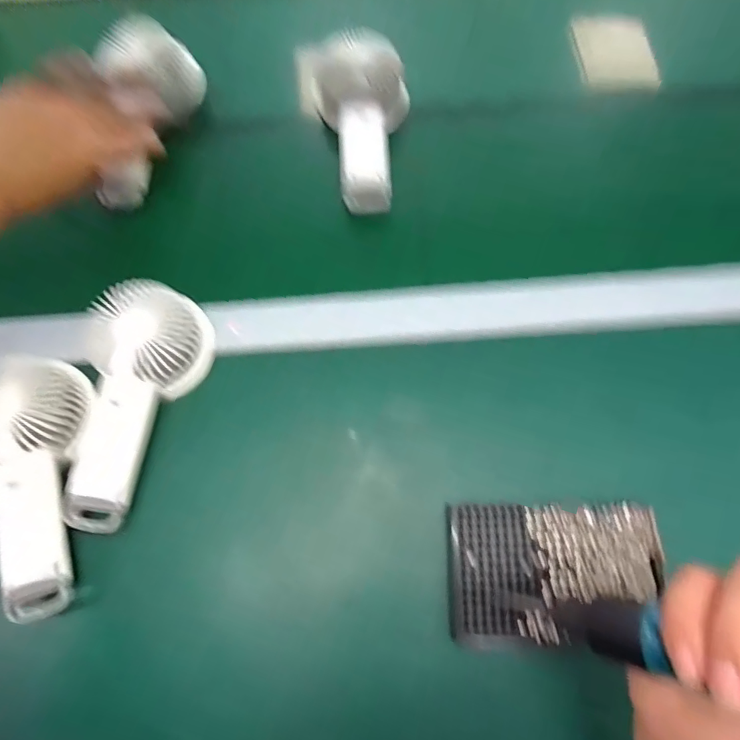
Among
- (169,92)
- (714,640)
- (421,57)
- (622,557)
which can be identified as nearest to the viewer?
(714,640)

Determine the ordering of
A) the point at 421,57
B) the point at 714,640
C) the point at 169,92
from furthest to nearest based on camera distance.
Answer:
1. the point at 421,57
2. the point at 169,92
3. the point at 714,640

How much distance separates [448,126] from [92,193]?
14.64 inches

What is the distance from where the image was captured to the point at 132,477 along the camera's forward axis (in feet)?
1.108

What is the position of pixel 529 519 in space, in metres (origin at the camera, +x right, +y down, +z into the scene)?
(0.112, 0.105, 0.336)

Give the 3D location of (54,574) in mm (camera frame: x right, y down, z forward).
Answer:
(-205, 133, 310)

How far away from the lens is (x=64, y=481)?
33.3 cm

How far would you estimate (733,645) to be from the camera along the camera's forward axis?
180mm

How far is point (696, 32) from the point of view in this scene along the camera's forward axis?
55.9 cm

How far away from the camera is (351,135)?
42.9cm

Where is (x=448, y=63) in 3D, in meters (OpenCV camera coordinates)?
(0.085, -0.333, 0.519)

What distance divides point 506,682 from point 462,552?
4.32 inches

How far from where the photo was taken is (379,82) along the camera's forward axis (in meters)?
0.456

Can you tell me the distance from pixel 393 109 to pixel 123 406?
0.365m

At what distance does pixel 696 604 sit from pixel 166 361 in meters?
0.344

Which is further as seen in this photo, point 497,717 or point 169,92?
point 169,92

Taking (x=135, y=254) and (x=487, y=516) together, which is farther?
(x=135, y=254)

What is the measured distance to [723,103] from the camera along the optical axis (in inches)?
22.49

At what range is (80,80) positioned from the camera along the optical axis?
385 mm

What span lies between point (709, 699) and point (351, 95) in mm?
491

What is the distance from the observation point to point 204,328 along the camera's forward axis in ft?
1.255

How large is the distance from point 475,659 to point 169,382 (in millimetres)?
316
